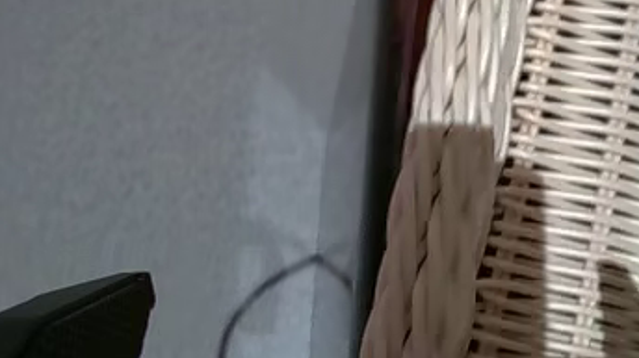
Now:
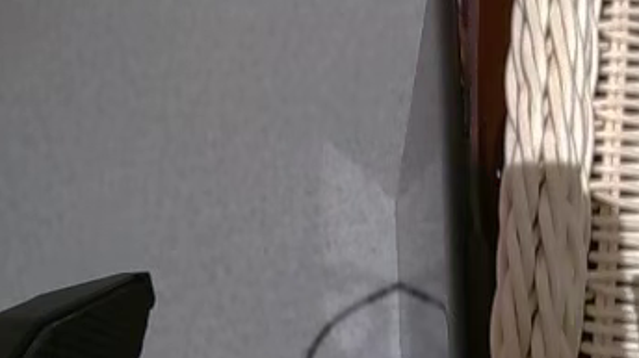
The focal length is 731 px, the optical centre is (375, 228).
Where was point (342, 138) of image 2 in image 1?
[279, 66]
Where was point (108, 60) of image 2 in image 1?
out of view
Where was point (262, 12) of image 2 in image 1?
out of view
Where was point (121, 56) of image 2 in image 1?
out of view
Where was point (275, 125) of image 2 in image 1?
[211, 45]
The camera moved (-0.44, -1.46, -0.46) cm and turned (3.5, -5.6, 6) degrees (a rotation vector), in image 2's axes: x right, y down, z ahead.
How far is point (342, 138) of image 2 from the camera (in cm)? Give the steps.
Same point in image 1: (279, 66)
Lens distortion: small
With the camera's turn undone = (279, 66) rotated by (-3.5, 5.6, -6) degrees = (338, 120)
Shift in y = 120 - 138 = -18 px
Pixels from centre = 120 - 228 = -108 px
Depth = (focal length * move down - pixels from centre * move ahead) / shift = (731 * (-1.46) - (-108) * (-0.46)) / (-18) = (-1067.26 - 49.68) / (-18) = -1116.94 / (-18) = 62.1 cm
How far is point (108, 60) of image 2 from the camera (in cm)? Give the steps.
Same point in image 1: out of view, so can't triangulate
Estimated depth: about 66.1 cm
